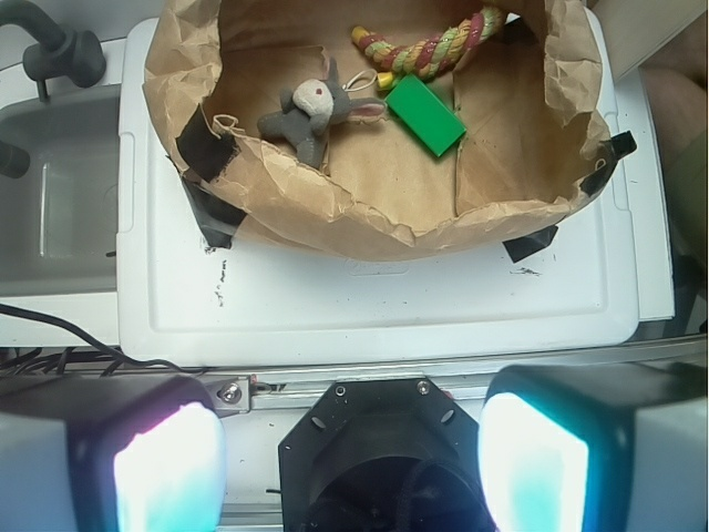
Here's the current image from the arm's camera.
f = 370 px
Prompt: Please give distance of the dark faucet at (50, 45) from the point at (40, 241).
Response: 6.3in.

Prompt: How far into the scene is the dark faucet at (50, 45), counting from the camera?
Response: 10.3in.

Prompt: Am I right that the crumpled brown paper bag at (365, 227) is closer to the camera than the sink at (54, 200), or not? Reply YES or NO.
Response: YES.

Prompt: I need the actual distance from the crumpled brown paper bag at (365, 227) to the sink at (54, 200), not the on-screen one.
Response: 11.6in.

Prompt: What distance is the white counter at (365, 311) from the camera at?
Response: 11.0in.

Prompt: So how far away from us is the point at (447, 275) in this picture?
Response: 11.1in.

